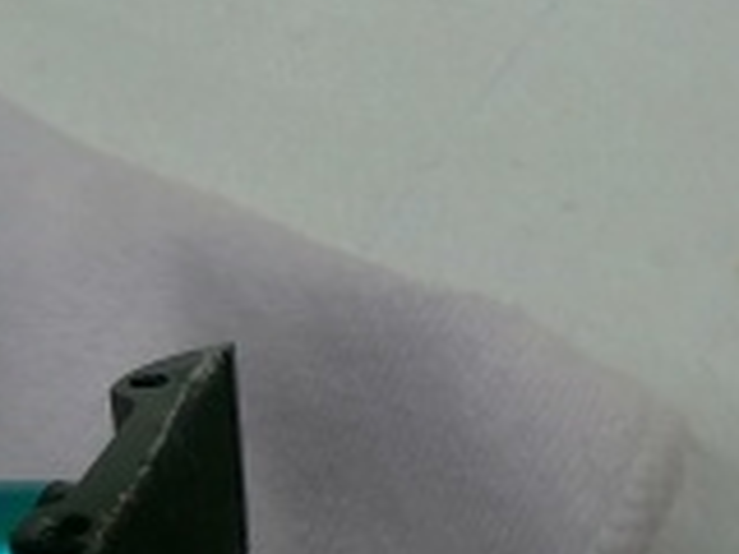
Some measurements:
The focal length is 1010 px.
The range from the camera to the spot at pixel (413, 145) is 173 millimetres.
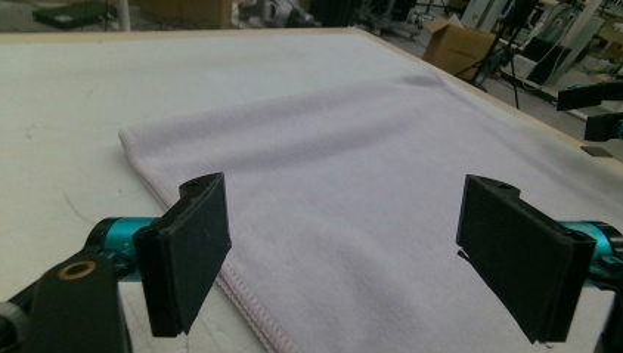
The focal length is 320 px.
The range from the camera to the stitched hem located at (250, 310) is 141 millimetres.
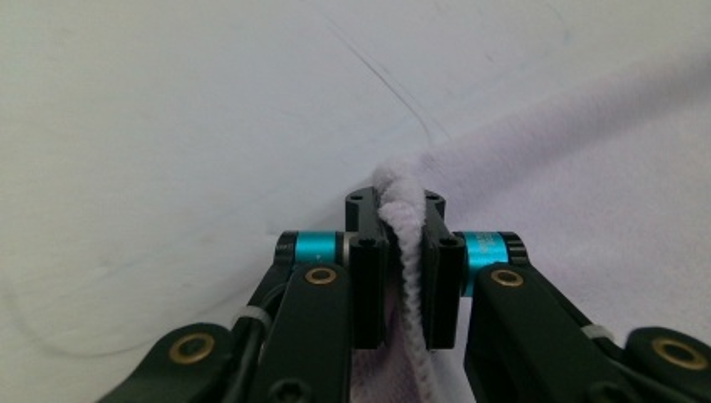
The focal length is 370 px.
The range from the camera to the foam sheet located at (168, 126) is 133 millimetres.
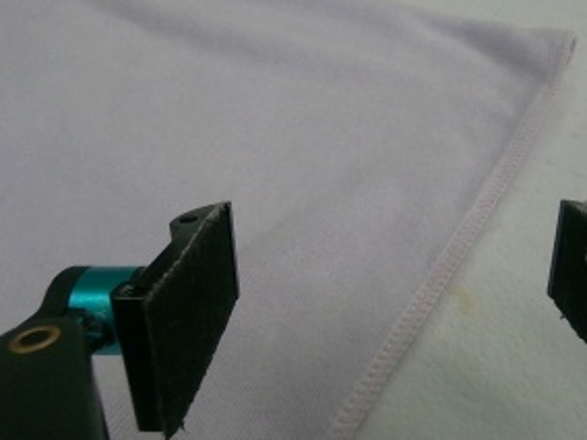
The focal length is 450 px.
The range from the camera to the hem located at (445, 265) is 148 millimetres.
